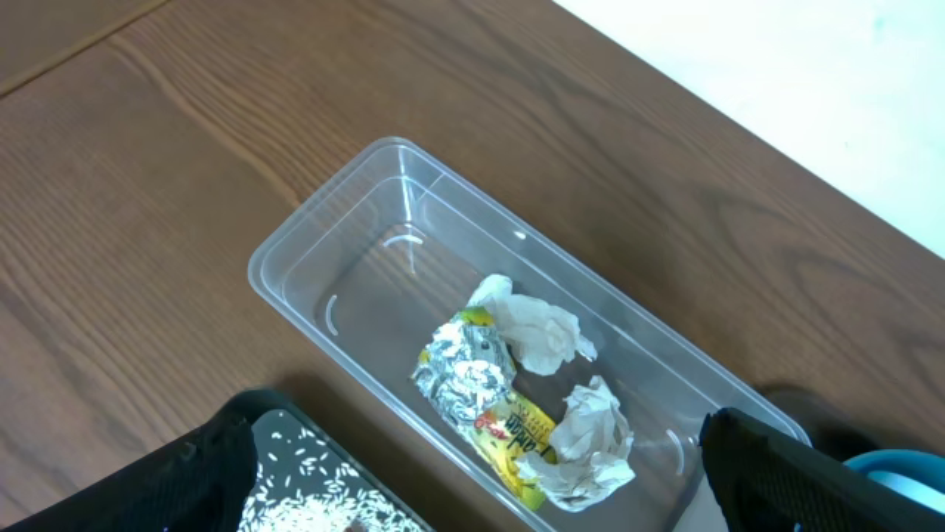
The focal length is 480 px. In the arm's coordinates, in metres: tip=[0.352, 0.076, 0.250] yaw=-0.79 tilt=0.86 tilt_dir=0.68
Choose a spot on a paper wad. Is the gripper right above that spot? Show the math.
Paper wad: pixel (592, 438)
Spot straight below the gripper: (426, 459)
Error right in the image ≈ 0.108 m
Error up in the image ≈ 0.014 m
Image right, in the arm's axes = (cos(yaw), sin(yaw)) = (cos(-0.79), sin(-0.79)) = (0.704, -0.710)
Image up, in the arm's axes = (-sin(yaw), cos(yaw)) = (0.710, 0.704)
Move = error right * image right + error up * image up = 0.108 * (0.704, -0.710) + 0.014 * (0.710, 0.704) = (0.086, -0.067) m
New position = tip + move = (0.352, 0.076) + (0.086, -0.067) = (0.438, 0.009) m
Length of the move = sqrt(0.086^2 + (-0.067)^2) = 0.109 m
Lined up (within 0.02 m)? 0.109 >= 0.02, so no
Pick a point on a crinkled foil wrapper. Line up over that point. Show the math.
Crinkled foil wrapper: pixel (464, 374)
Spot straight below the gripper: (426, 459)
Error right in the image ≈ 0.021 m
Error up in the image ≈ 0.051 m
Image right, in the arm's axes = (cos(yaw), sin(yaw)) = (cos(-0.79), sin(-0.79)) = (0.704, -0.710)
Image up, in the arm's axes = (-sin(yaw), cos(yaw)) = (0.710, 0.704)
Move = error right * image right + error up * image up = 0.021 * (0.704, -0.710) + 0.051 * (0.710, 0.704) = (0.051, 0.021) m
New position = tip + move = (0.352, 0.076) + (0.051, 0.021) = (0.403, 0.097) m
Length of the move = sqrt(0.051^2 + 0.021^2) = 0.055 m
Already lined up (within 0.02 m)? 0.055 >= 0.02, so no
